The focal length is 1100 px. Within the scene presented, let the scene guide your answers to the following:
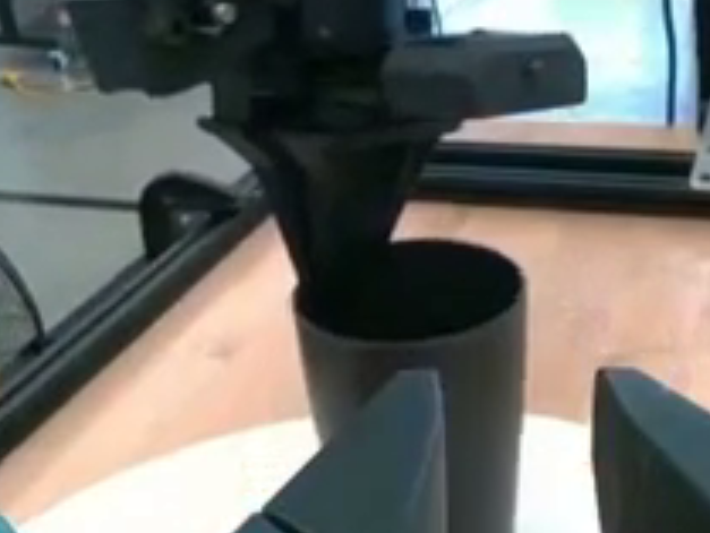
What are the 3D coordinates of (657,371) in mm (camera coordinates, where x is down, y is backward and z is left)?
(54, -560, -155)

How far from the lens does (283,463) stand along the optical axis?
515mm

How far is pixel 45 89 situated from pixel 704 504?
482.0 centimetres

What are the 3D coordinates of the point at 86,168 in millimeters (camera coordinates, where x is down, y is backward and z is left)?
(-329, -3679, 884)

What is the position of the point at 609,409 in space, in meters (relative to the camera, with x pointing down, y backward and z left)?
(0.013, -0.098, -0.023)

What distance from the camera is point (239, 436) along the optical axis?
53.7cm

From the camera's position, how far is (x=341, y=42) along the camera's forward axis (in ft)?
1.13

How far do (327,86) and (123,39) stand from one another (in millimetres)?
65

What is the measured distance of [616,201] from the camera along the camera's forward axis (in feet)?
2.44

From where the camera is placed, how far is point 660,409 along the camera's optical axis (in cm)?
9.4

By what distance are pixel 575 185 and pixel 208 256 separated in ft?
0.83

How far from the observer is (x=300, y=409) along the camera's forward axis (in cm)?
56.1

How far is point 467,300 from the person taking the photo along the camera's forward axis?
38.9 cm

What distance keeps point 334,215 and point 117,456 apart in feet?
0.75

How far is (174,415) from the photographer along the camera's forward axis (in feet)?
1.87

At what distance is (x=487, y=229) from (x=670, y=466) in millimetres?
666

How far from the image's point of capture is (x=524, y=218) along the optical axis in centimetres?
74.9

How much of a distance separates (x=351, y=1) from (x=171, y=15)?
0.183 feet
